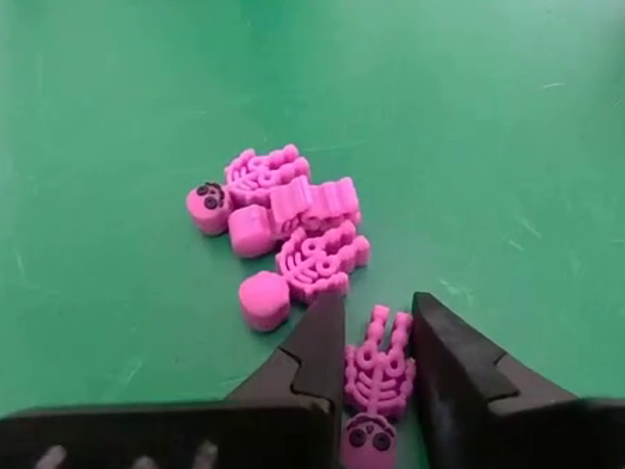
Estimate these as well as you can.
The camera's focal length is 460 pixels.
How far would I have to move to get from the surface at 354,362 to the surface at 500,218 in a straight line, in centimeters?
Measured point to point, the surface at 354,362 and the surface at 500,218 are 5.7 cm apart.

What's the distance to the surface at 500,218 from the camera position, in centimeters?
The distance from the camera to the surface at 500,218 is 11.7 cm.

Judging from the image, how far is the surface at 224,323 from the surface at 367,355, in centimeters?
The straight-line distance between the surface at 224,323 and the surface at 367,355 is 3.4 cm.

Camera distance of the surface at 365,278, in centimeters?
The surface at 365,278 sits 10.9 cm from the camera.

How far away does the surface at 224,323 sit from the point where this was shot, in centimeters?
The range from the camera to the surface at 224,323 is 10.6 cm.

